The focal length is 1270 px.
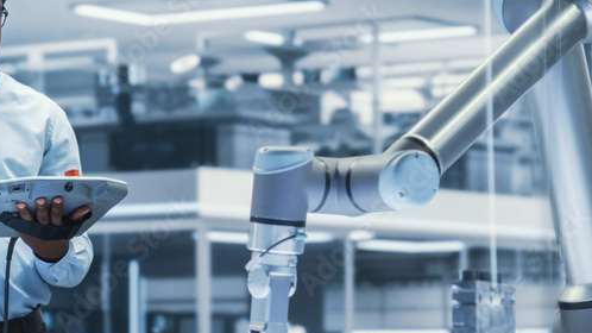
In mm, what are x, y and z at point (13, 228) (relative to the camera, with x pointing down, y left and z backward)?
(72, 328, -1466)

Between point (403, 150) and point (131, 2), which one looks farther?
point (131, 2)

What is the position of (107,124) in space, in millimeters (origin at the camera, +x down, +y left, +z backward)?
(-237, 1056, -7099)

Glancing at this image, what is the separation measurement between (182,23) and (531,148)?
25.9 feet

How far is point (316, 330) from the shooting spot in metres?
7.14

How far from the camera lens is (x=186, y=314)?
688 centimetres

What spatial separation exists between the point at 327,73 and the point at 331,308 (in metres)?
1.49

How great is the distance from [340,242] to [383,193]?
6.20 meters

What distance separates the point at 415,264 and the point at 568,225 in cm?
650

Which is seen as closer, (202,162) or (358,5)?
(202,162)

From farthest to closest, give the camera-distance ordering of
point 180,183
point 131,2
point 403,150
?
point 131,2 → point 180,183 → point 403,150

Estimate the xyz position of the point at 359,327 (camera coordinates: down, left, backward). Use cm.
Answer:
(92, -36, -724)

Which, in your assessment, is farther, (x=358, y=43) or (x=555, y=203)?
(x=358, y=43)

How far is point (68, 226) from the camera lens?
4.86 ft

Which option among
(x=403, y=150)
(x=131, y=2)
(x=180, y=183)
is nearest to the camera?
(x=403, y=150)

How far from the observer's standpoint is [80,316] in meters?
7.11

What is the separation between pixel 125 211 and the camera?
7.03 m

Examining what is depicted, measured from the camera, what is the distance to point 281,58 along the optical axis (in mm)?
8778

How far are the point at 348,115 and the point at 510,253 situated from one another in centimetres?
130

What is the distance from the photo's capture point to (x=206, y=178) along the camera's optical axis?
272 inches

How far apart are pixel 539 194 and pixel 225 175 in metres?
5.67

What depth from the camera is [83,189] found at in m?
1.43

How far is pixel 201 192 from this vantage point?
686 centimetres
